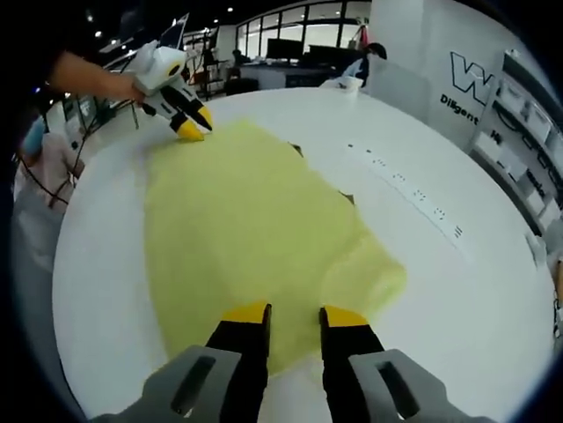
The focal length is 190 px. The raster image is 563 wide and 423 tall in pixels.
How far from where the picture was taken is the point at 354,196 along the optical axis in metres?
0.212

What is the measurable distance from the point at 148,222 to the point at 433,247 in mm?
327

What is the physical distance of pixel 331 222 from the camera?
17.7 cm

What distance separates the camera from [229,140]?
274 mm

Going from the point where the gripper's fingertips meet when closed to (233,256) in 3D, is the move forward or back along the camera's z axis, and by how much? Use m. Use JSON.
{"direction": "forward", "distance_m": 0.021}

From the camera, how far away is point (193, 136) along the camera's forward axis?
25.1cm

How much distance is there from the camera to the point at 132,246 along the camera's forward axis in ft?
0.474

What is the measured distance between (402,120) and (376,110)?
0.104m

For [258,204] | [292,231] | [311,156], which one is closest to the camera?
[292,231]

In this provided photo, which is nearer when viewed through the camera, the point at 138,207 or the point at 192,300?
the point at 192,300

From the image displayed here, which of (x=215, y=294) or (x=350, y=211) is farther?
(x=350, y=211)

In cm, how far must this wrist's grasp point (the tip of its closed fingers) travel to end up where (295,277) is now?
1.8

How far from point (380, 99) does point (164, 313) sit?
112.5 cm

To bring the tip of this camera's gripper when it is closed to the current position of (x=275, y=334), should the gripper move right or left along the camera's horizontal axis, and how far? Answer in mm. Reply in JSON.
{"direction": "left", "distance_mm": 22}

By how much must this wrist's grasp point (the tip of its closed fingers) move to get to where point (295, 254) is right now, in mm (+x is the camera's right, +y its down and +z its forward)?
(-8, -27, 25)

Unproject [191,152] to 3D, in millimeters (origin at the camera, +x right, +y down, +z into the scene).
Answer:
(-154, -103, 244)

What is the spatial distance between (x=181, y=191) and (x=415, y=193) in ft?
1.038

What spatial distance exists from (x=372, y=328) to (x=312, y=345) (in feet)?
0.170

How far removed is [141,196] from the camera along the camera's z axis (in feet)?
0.627

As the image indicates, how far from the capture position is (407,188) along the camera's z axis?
23.7cm

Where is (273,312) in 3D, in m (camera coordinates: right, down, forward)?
(-0.013, 0.064, 0.118)

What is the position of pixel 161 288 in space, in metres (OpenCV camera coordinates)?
(-0.109, 0.058, 0.121)

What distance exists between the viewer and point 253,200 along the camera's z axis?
0.191 m

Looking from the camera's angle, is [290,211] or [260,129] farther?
[260,129]

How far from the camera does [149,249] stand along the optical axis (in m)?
0.143

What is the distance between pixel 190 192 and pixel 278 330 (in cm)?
17.2

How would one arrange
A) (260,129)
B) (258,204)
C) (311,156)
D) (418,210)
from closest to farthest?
(258,204), (418,210), (311,156), (260,129)
